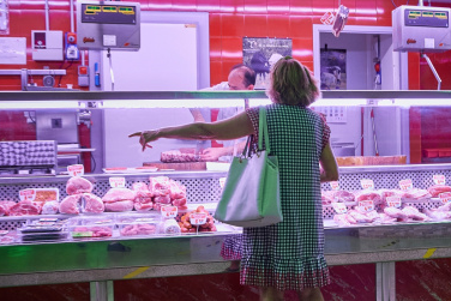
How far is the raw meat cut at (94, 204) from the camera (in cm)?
309.0
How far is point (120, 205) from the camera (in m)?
3.125
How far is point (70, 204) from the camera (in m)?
3.066
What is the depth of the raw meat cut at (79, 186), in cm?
313.7
